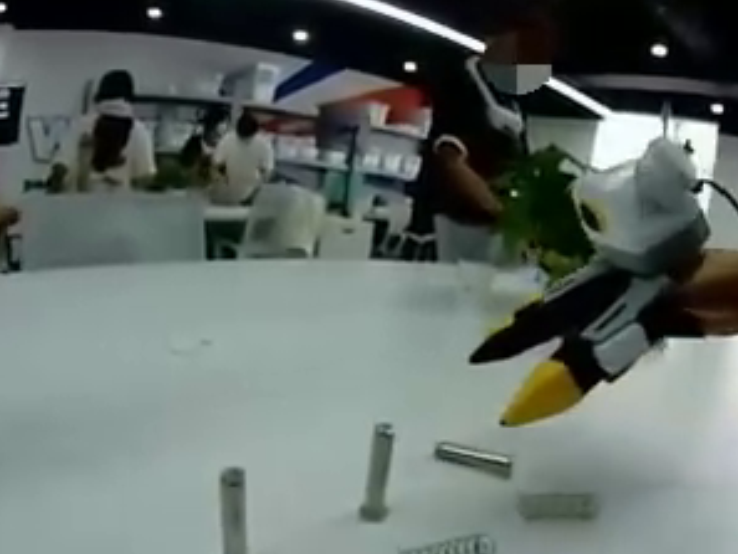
[INFO] the surface at (294,33) camera range (feet): 15.4
[INFO] the surface at (485,234) depth value (feet): 4.8
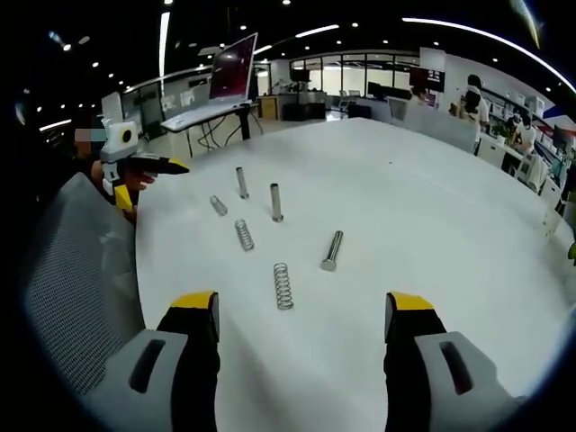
[INFO] the surface at (369,121) camera range (feet): 3.2
[INFO] the surface at (348,52) depth value (feet): 12.2
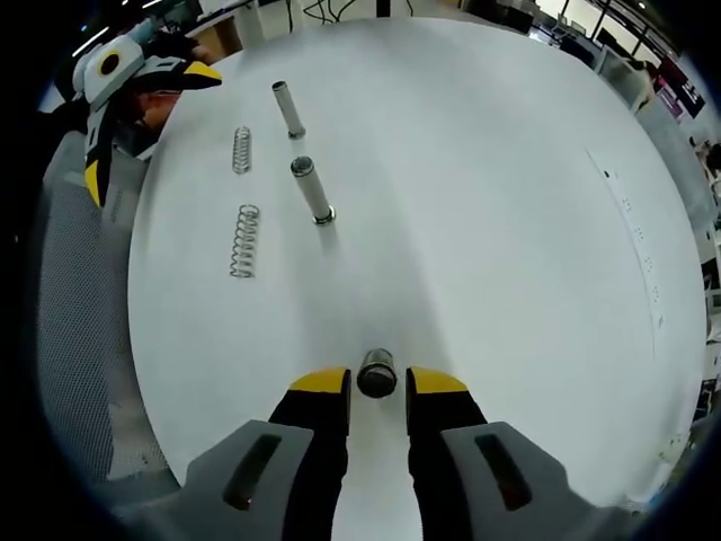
[INFO] the surface at (441,234) camera range (feet): 0.5
[INFO] the surface at (478,91) depth value (feet): 0.7
